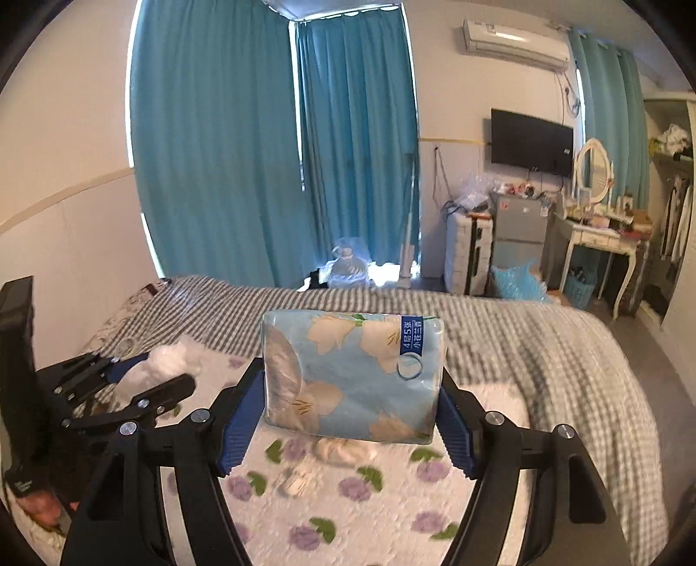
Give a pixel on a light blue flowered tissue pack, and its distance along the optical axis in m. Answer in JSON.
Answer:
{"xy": [352, 374], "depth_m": 0.096}

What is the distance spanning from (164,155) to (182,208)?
267 mm

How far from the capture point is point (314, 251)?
2370mm

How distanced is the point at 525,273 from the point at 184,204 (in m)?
1.830

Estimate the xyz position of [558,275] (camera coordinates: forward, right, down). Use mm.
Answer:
(1604, 1637, -127)

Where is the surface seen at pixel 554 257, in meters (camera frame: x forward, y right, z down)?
(1.652, 1.646, -0.276)

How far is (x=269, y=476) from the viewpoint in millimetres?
332

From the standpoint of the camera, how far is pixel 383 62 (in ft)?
5.040

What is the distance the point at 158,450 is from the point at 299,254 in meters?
2.097

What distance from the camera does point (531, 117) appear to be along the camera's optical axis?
1.299m

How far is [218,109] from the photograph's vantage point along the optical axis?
103.3 cm

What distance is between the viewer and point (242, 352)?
56.2 centimetres

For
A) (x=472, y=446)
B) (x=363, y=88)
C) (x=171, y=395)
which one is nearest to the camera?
(x=472, y=446)

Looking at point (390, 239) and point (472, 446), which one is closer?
point (472, 446)

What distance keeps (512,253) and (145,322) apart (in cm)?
200.9

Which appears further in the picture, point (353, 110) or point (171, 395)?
point (353, 110)

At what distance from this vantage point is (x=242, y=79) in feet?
3.690

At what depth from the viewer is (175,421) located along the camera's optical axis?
15.87 inches
